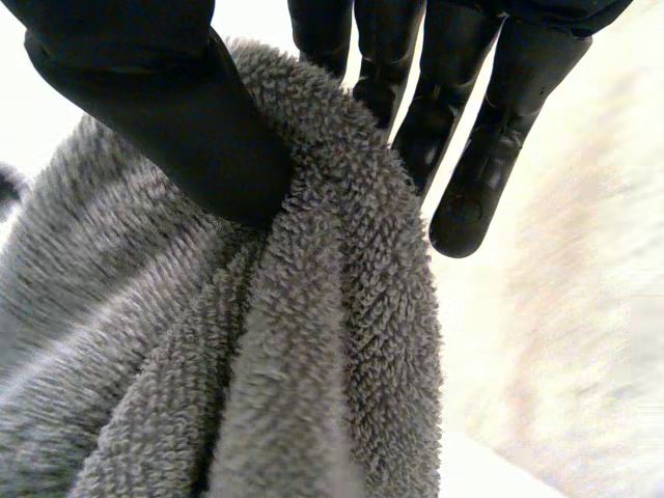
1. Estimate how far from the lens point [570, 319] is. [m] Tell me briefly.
From the viewpoint of this photo, point [570, 319] is 0.560 m away.
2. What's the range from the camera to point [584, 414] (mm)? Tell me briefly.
From the viewpoint of this photo, point [584, 414] is 538 mm away.
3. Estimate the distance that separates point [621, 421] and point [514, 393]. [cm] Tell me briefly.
Measured in 3D, the distance from point [621, 421] to point [514, 393] is 12.9 cm.
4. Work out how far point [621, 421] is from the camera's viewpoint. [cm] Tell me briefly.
The z-distance from the camera to point [621, 421] is 51.4 cm.
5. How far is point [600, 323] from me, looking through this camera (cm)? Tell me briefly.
In camera coordinates, point [600, 323] has a depth of 53.9 cm.
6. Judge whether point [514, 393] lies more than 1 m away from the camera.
no
